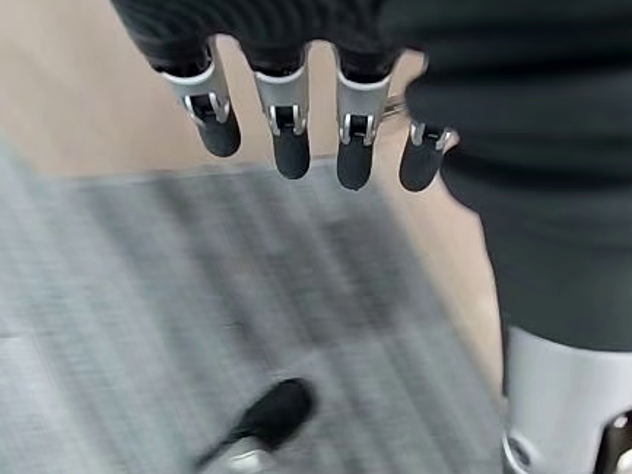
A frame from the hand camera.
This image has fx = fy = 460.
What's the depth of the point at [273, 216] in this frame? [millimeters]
654 mm

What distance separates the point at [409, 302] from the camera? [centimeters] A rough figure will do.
67 cm

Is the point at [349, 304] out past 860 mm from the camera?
No

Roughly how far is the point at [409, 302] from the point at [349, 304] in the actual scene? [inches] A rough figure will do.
4 in

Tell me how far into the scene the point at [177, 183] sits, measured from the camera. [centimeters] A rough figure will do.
63 cm

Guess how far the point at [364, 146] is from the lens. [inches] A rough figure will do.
7 in

